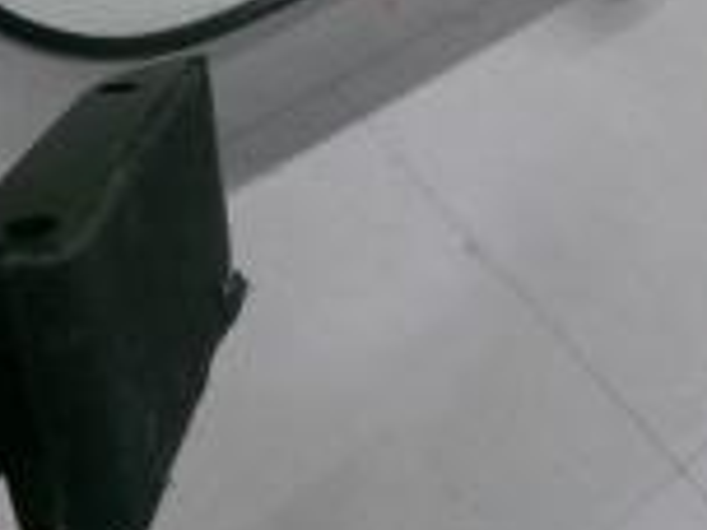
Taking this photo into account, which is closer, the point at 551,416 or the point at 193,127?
the point at 193,127

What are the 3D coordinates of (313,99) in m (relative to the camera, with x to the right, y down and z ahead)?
(-0.007, -0.031, 0.189)

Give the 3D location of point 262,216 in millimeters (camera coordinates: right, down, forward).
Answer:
(-15, -9, 177)

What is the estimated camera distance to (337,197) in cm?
17.9

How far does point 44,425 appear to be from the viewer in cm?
8.3

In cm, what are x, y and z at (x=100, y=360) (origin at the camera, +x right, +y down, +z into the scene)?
(-1.9, 0.7, 8.2)

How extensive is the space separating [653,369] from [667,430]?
0.01m

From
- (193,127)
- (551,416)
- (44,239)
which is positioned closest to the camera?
(44,239)

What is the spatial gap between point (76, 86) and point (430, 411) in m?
0.09

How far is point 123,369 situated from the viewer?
0.279 ft

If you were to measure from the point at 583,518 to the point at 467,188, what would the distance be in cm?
6.2

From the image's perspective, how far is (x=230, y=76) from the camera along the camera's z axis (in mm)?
191

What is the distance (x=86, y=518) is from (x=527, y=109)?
12.7 centimetres

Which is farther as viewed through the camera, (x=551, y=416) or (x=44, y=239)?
(x=551, y=416)

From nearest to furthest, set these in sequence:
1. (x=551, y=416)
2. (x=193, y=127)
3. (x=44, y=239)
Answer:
(x=44, y=239) → (x=193, y=127) → (x=551, y=416)

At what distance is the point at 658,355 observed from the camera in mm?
165

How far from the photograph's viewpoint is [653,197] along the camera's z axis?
0.18 m

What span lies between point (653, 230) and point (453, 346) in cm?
4.4

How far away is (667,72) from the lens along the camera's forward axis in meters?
0.20

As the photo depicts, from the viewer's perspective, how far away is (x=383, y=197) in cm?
17.9

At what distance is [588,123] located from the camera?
7.43 inches

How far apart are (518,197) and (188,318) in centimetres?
9.1
